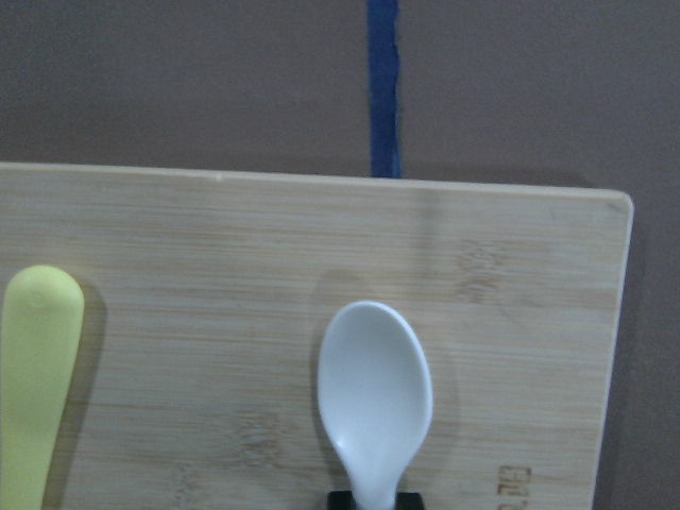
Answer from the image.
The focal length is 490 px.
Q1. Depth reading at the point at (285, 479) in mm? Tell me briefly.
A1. Close to 154 mm.

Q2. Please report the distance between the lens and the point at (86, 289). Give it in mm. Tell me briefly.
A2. 147 mm or so.

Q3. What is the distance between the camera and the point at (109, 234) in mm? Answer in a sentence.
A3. That's 145 mm.

